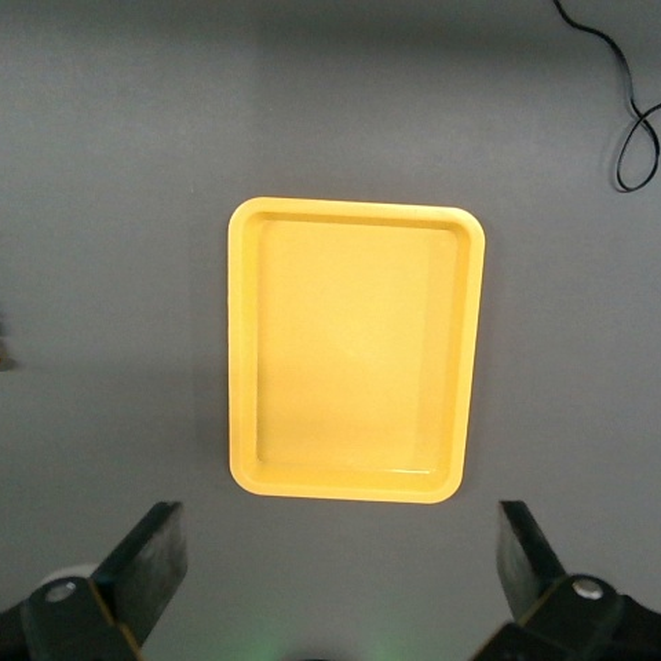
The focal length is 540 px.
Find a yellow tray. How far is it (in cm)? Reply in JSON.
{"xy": [354, 295], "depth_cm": 58.9}
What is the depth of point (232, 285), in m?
0.562
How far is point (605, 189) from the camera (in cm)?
56.3
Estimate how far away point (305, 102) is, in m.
0.549
